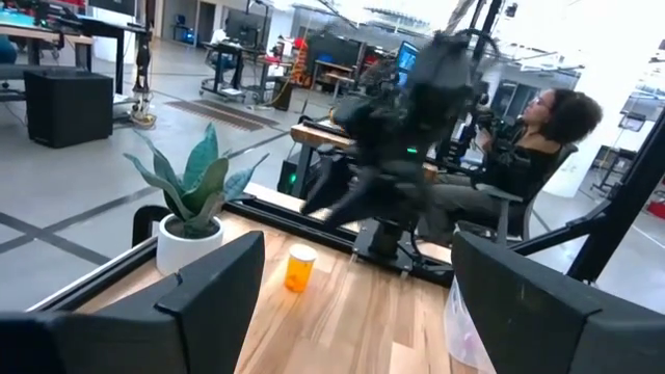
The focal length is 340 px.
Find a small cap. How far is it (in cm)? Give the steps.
Location: (303, 252)
Edges: (290, 248), (316, 257)
Apparent size = sqrt((316 - 290)^2 + (257 - 248)^2) = 28 px
Physical size ≈ 4.7 cm
Depth = focal length * physical size / apparent size = 340 * 4.7 / 28 = 57.1 cm
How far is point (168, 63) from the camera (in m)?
5.465
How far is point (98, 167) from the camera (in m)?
2.648
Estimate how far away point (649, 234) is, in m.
4.470
